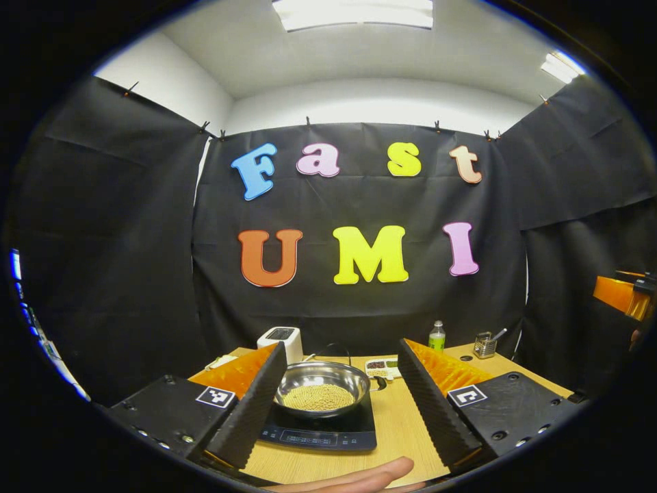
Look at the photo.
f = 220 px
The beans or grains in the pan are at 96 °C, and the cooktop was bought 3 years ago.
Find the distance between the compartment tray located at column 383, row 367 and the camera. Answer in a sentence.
I'd estimate 66.6 cm.

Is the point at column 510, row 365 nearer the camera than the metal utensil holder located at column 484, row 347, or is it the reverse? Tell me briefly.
Looks like the point at column 510, row 365.

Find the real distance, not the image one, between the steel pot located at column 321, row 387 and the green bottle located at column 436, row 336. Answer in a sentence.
It comes to 42.5 cm.

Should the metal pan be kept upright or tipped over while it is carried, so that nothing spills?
Upright

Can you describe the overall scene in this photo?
A two-jawed gripper reaches toward a wooden table where a metal pan of small pale yellow beans or grains sits on a black cooktop. A white appliance, a bottle and a few small containers stand around it, and a hand is visible at the bottom. Behind the table, black curtains carry large colorful letters spelling "Fast UMI".

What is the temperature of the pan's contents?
96 °C

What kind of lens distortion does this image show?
Strong fisheye distortion

